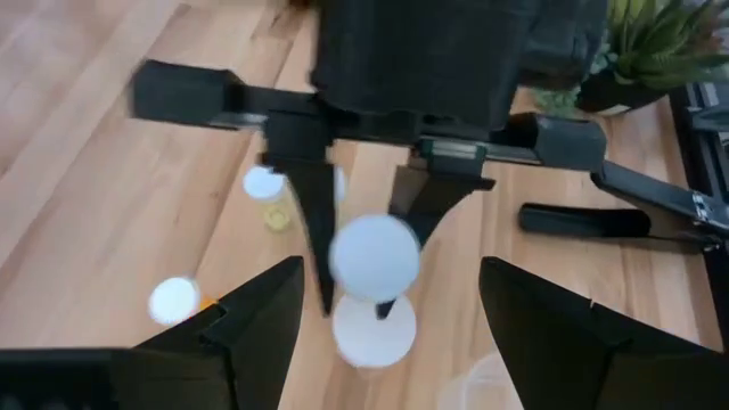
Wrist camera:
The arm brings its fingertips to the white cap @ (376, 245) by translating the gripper 6 mm left, 7 mm up and 2 mm forward.
